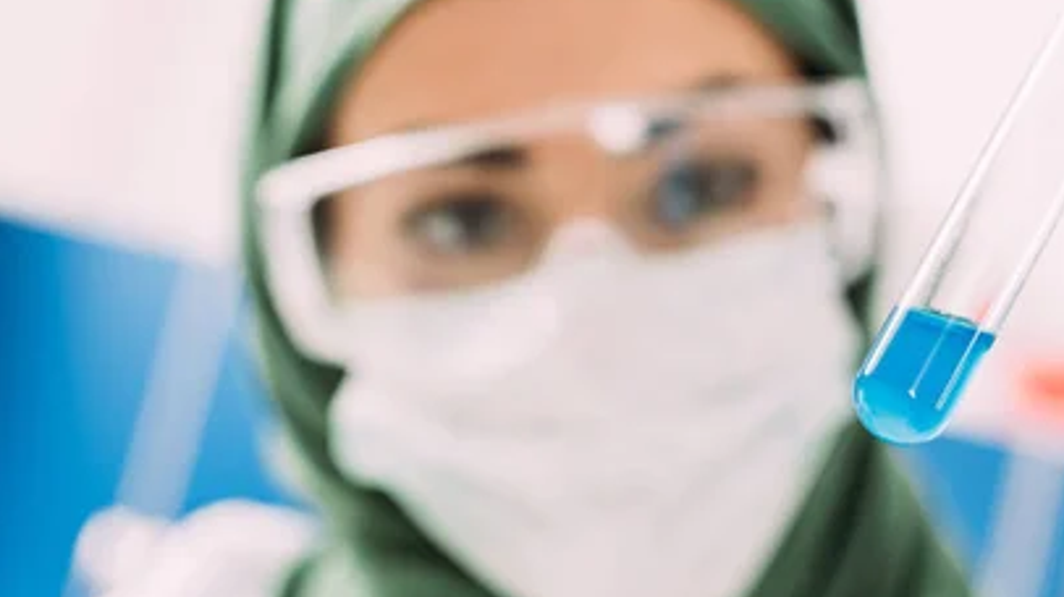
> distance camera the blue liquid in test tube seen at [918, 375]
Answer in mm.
348mm
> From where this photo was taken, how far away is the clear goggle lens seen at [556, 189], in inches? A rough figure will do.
21in
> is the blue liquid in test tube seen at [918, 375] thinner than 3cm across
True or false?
true
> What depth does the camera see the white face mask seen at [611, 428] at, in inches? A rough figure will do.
21in
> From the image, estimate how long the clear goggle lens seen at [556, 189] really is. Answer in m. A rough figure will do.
0.16m
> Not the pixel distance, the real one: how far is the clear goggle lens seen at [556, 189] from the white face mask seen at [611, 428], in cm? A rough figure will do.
6cm
